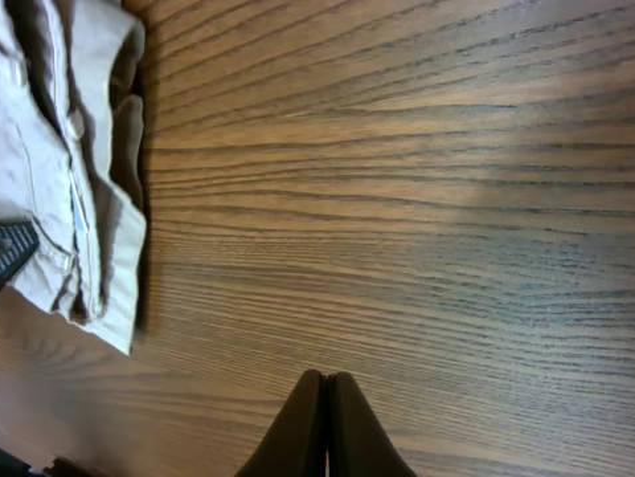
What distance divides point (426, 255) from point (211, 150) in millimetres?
115

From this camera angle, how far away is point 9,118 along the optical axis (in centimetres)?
24.3

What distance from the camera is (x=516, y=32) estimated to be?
131 millimetres

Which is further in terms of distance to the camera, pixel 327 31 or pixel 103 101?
pixel 103 101

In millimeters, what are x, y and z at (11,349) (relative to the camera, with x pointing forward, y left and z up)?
(464, 329, -119)

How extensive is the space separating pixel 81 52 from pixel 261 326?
0.165m

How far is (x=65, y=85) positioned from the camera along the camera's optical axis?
209mm

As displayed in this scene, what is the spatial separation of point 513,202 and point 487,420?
0.346ft

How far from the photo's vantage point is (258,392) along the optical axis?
10.72 inches

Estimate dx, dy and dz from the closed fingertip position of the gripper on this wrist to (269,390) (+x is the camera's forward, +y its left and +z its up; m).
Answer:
(0.171, 0.031, -0.059)

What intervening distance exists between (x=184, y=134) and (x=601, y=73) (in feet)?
0.578

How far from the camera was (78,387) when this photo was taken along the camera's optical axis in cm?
41.6

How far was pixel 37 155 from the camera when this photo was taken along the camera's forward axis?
0.245 m

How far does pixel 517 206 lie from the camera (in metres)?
0.151

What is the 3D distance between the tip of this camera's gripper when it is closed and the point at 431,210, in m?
0.096

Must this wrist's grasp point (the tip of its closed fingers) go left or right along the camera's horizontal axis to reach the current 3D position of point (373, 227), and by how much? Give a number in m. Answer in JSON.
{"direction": "right", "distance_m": 0.022}

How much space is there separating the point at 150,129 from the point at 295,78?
0.311 feet

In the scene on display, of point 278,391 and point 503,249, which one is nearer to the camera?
point 503,249

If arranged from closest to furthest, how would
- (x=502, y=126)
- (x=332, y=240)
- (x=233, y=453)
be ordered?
(x=502, y=126)
(x=332, y=240)
(x=233, y=453)

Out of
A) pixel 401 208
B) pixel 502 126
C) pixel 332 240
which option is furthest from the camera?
pixel 332 240

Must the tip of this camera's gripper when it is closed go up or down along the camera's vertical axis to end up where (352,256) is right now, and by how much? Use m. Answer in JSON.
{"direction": "up", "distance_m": 0.026}

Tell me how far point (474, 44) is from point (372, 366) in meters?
0.151

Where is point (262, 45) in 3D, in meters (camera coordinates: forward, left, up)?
(0.176, 0.022, 0.079)

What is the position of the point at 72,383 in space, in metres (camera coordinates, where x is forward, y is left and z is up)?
(0.420, 0.239, -0.141)

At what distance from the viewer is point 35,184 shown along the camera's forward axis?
262mm

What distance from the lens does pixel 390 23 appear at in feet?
0.485

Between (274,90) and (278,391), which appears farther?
(278,391)
